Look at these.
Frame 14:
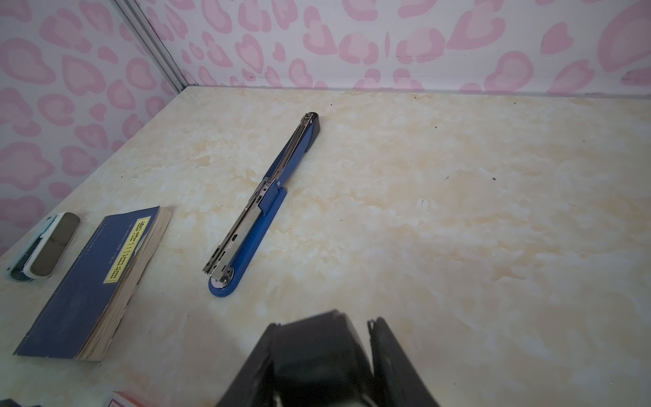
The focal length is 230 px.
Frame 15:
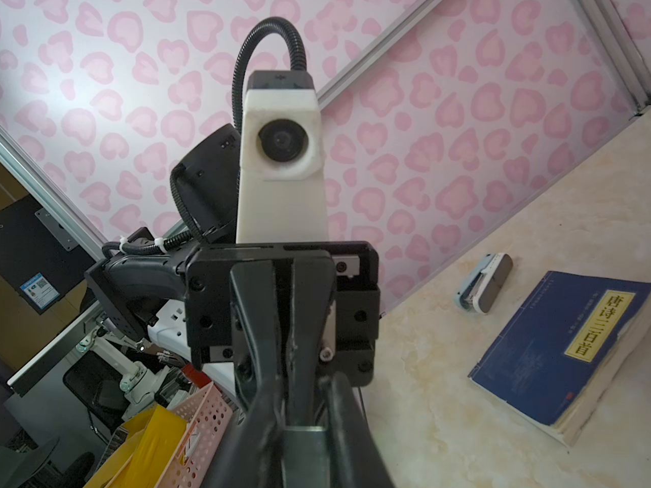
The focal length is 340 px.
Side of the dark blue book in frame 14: left.
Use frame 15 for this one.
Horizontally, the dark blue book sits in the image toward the right.
